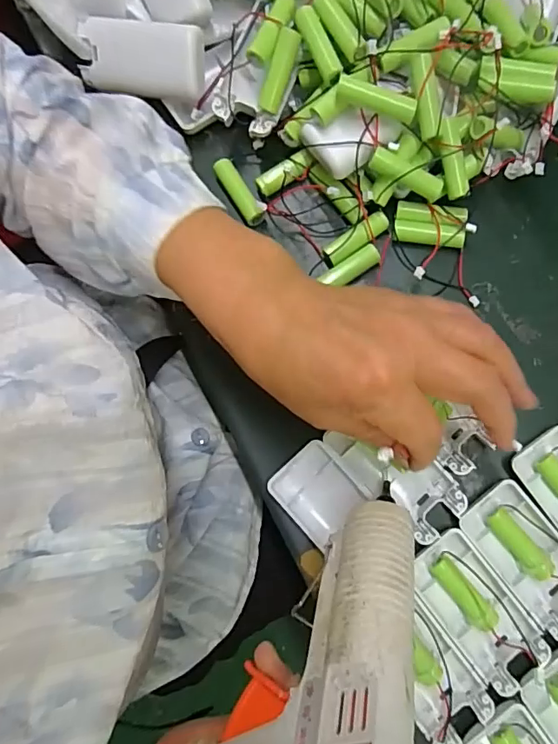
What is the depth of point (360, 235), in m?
0.33
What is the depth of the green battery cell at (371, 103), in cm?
30.4
